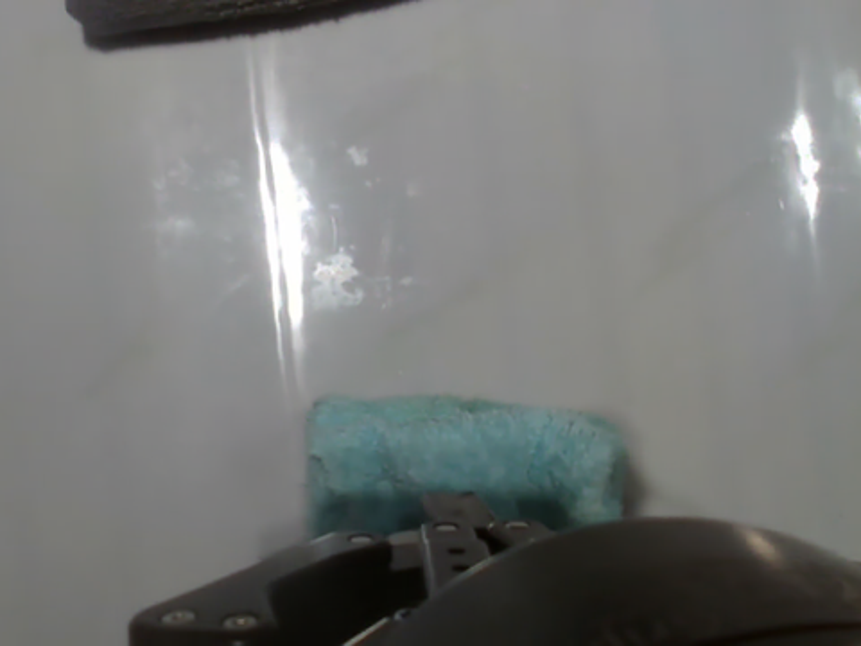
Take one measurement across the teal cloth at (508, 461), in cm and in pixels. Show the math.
Physical size ≈ 12.9 cm
Endpoints: (308, 466), (626, 459)
Size in the image = √((626 − 308)² + (466 − 459)²) = 318 px
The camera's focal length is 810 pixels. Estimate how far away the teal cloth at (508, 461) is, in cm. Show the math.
Distance = focal length × physical size / size in the image = 810 × 12.9 / 318 = 32.9 cm
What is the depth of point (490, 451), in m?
0.319
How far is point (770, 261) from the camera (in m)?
0.372
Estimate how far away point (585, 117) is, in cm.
37.3
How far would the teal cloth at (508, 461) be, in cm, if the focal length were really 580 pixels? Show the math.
Distance = focal length × physical size / size in the image = 580 × 12.9 / 318 = 23.5 cm
